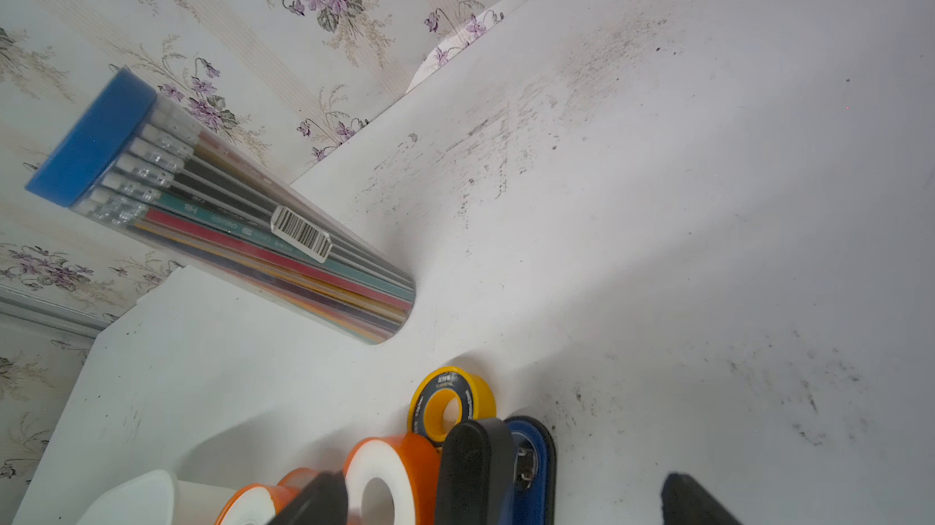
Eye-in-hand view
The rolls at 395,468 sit 13.3 cm from the gripper's fingertips.
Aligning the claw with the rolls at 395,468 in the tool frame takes 5.6 cm left and 9.1 cm down.
